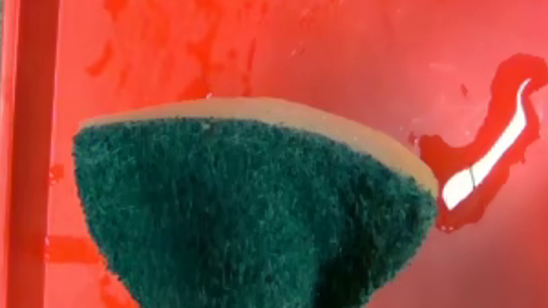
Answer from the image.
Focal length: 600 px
(1) distance from camera to the spot at pixel (59,15)?
Solution: ~6.5 in.
(2) Measure the small puddle seen at (490,163) to the sponge seen at (252,236), straight line.
Solution: ~6.4 in.
(3) Can you see whether the small puddle seen at (490,163) or the sponge seen at (252,236) is farther from the camera?
Solution: The small puddle.
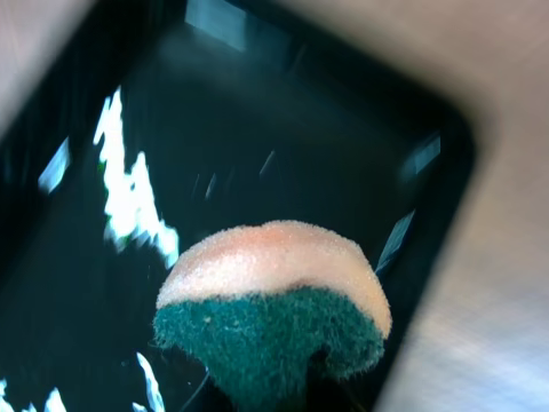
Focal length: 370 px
(4) distance from camera to the spot at pixel (316,29)?
Solution: ~7.6 in.
(5) Measure the sponge seen at (273,308) to the glossy black tray seen at (287,136), straight line.
Solution: ~5.9 in.
(6) Can you see whether the sponge seen at (273,308) or the spot at pixel (519,210) is farther from the camera?
Solution: The spot at pixel (519,210).
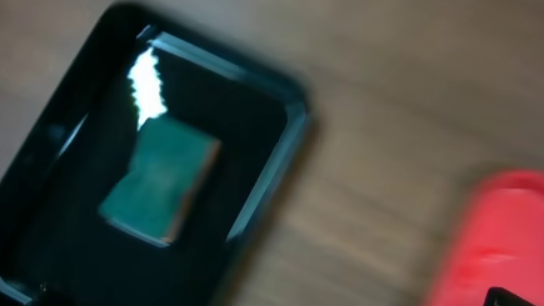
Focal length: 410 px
(7) distance from camera to the spot at pixel (6,225)?
Solution: ~13.3 in.
(8) Measure the green sponge seen at (164,180) to the black tray seen at (68,210), straight line.
Solution: ~3.8 in.
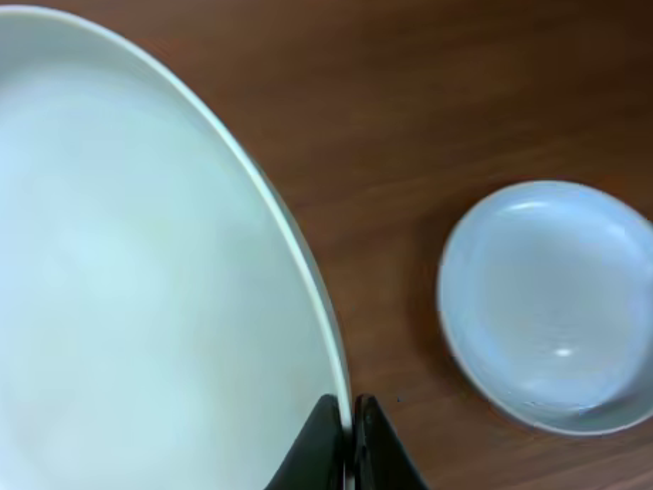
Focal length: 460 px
(9) distance from camera to the spot at pixel (85,365)?
Solution: ~4.8 in.
(10) Measure the spot at pixel (420,61) to the spot at pixel (592,57), straight line.
Solution: ~6.4 in.
